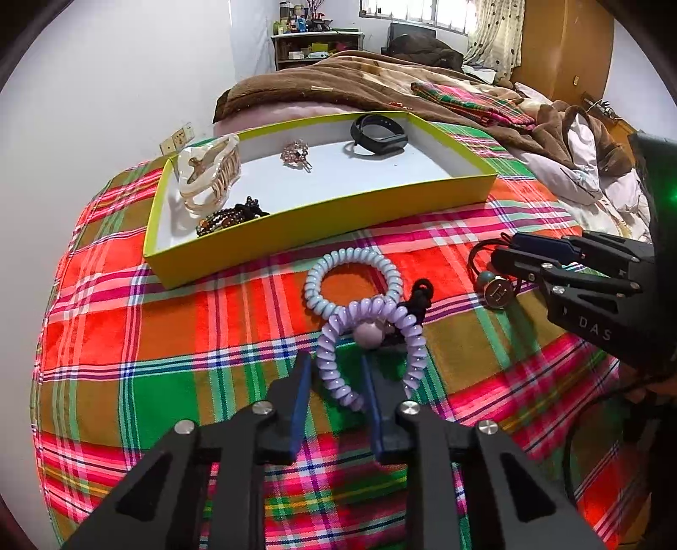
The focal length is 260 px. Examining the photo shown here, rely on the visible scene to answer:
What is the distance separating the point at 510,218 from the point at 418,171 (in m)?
0.10

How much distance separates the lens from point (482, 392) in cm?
11.5

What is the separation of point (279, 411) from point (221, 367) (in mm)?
60

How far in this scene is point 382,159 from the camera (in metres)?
0.23

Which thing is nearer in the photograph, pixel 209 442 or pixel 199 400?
pixel 209 442

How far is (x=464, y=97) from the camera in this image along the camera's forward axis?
0.59 metres

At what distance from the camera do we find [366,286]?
0.497ft

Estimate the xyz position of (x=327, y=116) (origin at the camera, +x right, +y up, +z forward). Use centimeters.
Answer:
(-0.7, 18.8, 23.5)

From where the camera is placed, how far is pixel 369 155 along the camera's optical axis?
0.779 feet

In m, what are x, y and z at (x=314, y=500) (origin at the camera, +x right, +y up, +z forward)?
(-0.009, -0.093, 0.088)

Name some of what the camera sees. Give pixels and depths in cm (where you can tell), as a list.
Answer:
- yellow tray (321,224): 15.7 cm
- pale blue spiral tie (353,275)
- black wristband (381,135)
- purple spiral hair tie (335,375)

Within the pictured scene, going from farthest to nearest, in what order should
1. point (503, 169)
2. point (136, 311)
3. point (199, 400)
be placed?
point (503, 169) → point (136, 311) → point (199, 400)

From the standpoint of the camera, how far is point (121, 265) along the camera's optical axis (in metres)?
0.16

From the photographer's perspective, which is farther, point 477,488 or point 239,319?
point 239,319

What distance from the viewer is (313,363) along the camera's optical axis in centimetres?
12.5

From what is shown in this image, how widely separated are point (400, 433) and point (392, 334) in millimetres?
54

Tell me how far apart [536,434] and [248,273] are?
202 millimetres

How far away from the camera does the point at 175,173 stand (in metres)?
0.21
